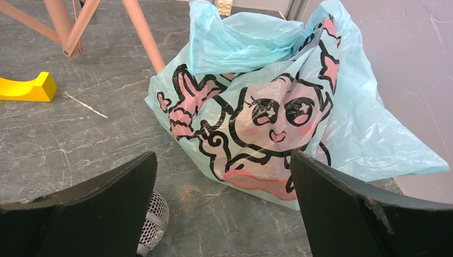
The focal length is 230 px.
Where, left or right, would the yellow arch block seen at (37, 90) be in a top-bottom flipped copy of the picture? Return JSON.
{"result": "left"}
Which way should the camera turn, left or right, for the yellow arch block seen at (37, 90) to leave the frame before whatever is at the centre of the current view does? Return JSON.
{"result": "right"}
